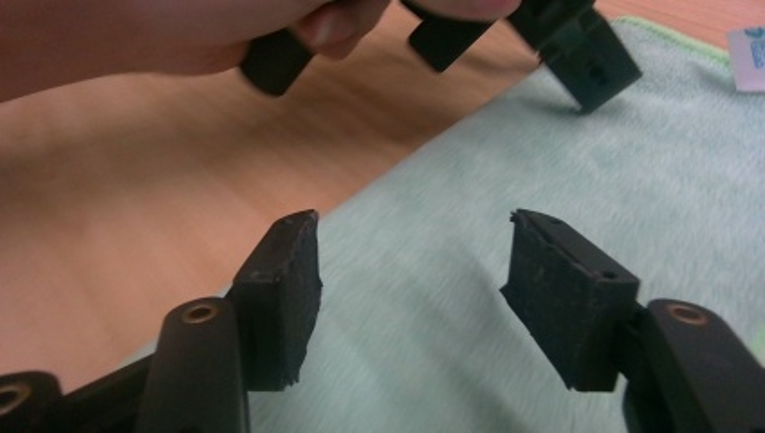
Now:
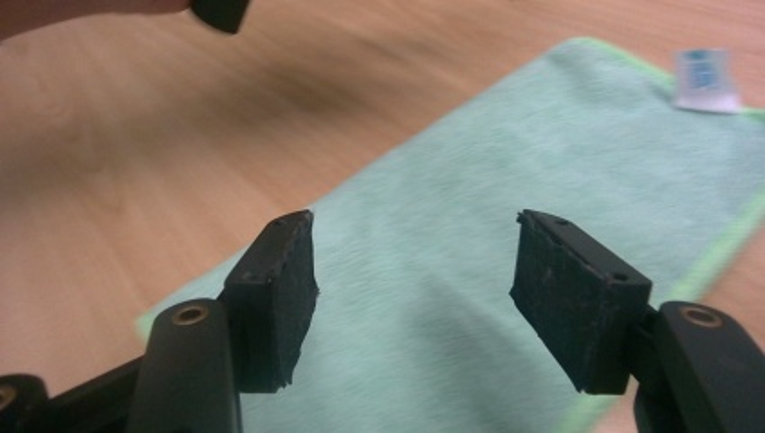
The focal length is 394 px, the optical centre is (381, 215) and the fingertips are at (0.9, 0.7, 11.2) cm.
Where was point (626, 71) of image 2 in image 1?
[674, 54]
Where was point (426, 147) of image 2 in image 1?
[441, 152]
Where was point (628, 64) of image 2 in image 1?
[675, 44]
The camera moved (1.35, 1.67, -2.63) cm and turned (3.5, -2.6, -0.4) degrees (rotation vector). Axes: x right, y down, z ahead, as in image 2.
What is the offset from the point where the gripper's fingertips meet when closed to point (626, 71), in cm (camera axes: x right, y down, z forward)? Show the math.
Match in image 1: (674, 54)
Lens distortion: small
Without the rotation = (674, 54) rotated by (-3.5, 2.6, 0.4) degrees = (697, 78)
Shift in x = 697 - 626 = 71 px
Pixels from centre = 697 - 381 = 316 px
Depth = (focal length * move right - pixels from centre * move ahead) / shift = (394 * 1.35 - 316 * (-2.63)) / 71 = (531.9 - (-831.08)) / 71 = 1362.98 / 71 = 19.2 cm
Right of the camera ≈ 12.1 cm
Down from the camera ≈ -7.1 cm
From the fingertips = (right, down, depth) - fingertips = (12.1, -7.1, 19.2) - (0.9, 0.7, 11.2) = (11.2, -7.8, 8.0) cm
Between the fingers? no
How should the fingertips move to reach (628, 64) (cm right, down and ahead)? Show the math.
Match in image 1: (675, 44)
Lens distortion: small
Without the rotation = (675, 44) rotated by (-3.5, 2.6, 0.4) degrees = (697, 69)
Shift in x = 697 - 628 = 69 px
Pixels from centre = 697 - 381 = 316 px
Depth = (focal length * move right - pixels from centre * move ahead) / shift = (394 * 1.35 - 316 * (-2.63)) / 69 = (531.9 - (-831.08)) / 69 = 1362.98 / 69 = 19.8 cm
Right of the camera ≈ 12.6 cm
Down from the camera ≈ -7.7 cm
From the fingertips = (right, down, depth) - fingertips = (12.6, -7.7, 19.8) - (0.9, 0.7, 11.2) = (11.7, -8.4, 8.6) cm
Between the fingers? no
